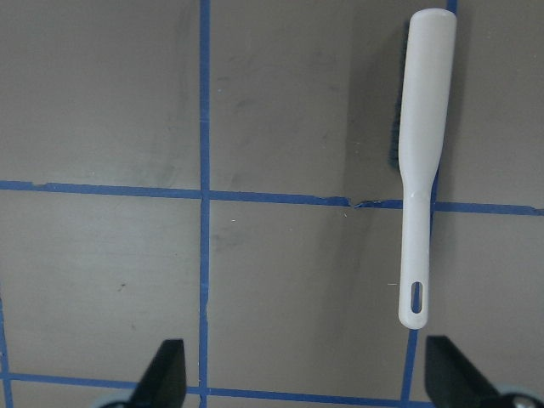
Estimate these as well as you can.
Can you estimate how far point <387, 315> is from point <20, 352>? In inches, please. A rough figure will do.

~17 in

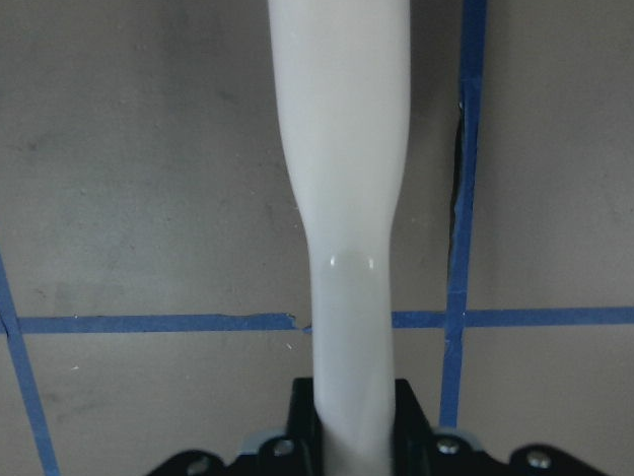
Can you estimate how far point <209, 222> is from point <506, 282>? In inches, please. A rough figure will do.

~6 in

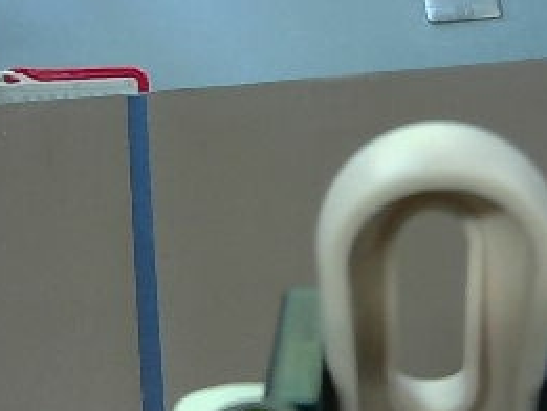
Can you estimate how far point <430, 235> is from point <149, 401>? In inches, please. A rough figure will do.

~6 in

